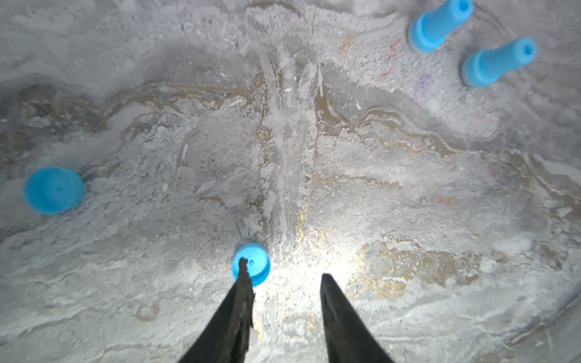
- gap fingertips the blue cap near (55, 185): 0.148 m
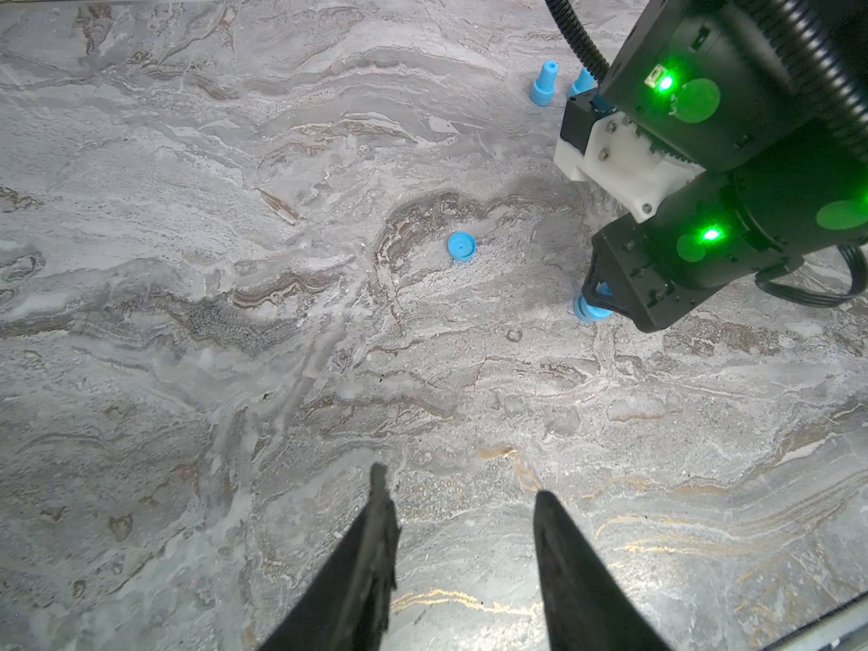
- gap fingertips the blue cap near (543, 89): 0.440 m
